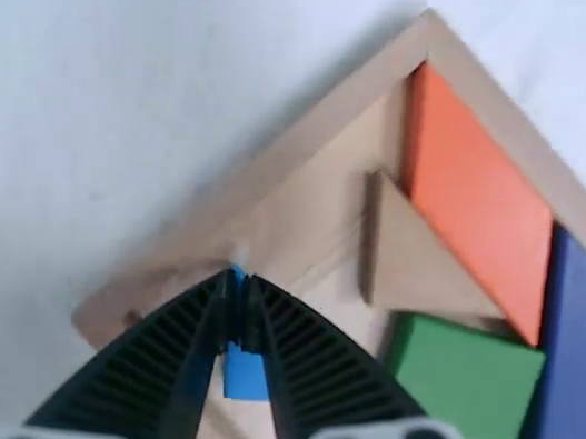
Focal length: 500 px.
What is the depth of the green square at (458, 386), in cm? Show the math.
Real size: about 3.6 cm
Edge pixels: (385, 361), (526, 410)
Size in the image = sqrt((526 - 385)^2 + (410 - 361)^2) = 149 px
Distance = focal length * real size / size in the image = 500 * 3.6 / 149 = 12.1 cm
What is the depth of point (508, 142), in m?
0.121
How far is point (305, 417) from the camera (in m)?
0.082
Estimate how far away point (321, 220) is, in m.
0.128
